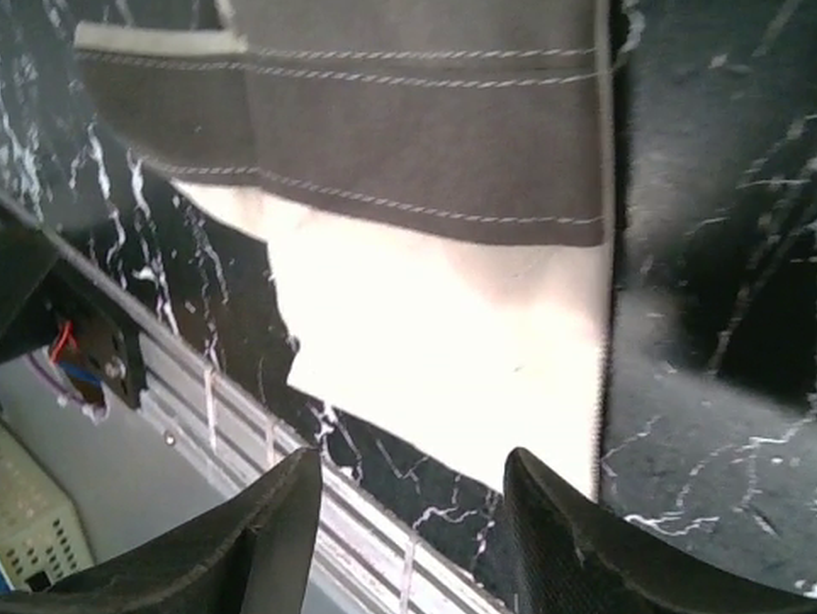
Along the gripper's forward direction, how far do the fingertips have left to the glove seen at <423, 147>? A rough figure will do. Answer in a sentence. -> The remaining forward travel before the fingers are even with the glove seen at <423, 147> is 7 centimeters.
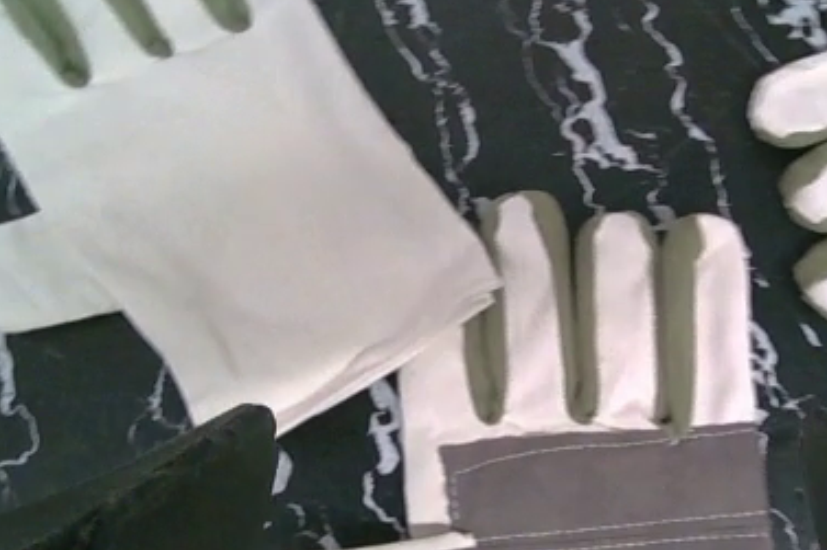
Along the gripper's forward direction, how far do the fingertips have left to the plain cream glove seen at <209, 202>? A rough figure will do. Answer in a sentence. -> The remaining forward travel before the fingers are even with the plain cream glove seen at <209, 202> is 17 centimeters.
